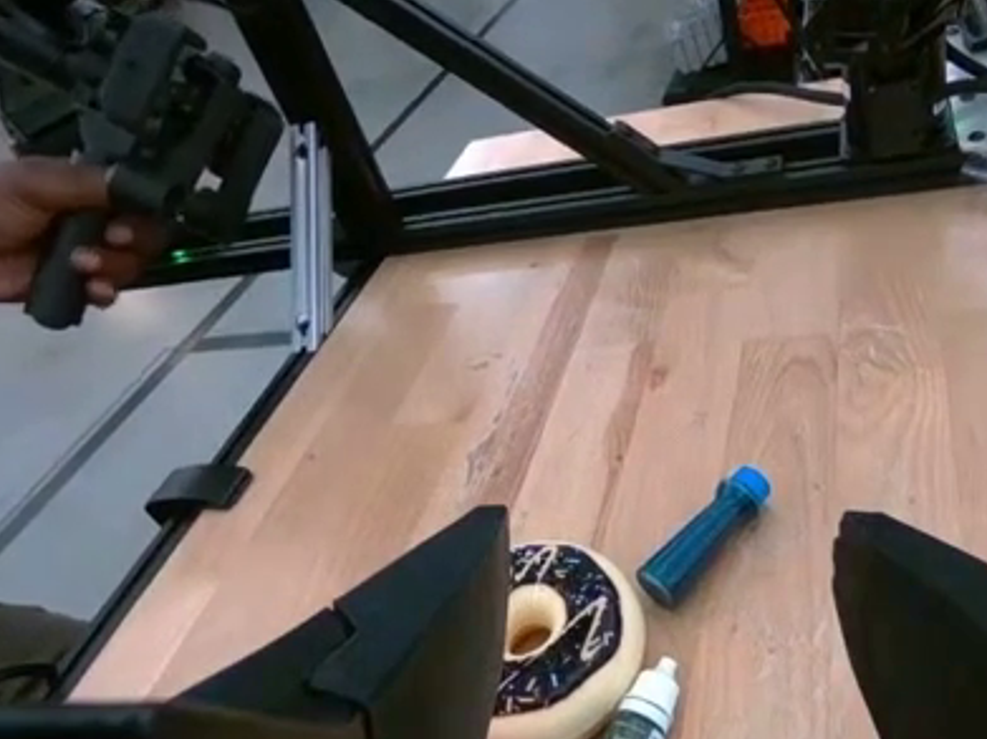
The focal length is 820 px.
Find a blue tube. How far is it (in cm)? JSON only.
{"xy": [705, 533], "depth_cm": 31.1}
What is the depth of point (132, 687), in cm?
35.2
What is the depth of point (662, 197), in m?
0.518
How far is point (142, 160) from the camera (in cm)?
39.2
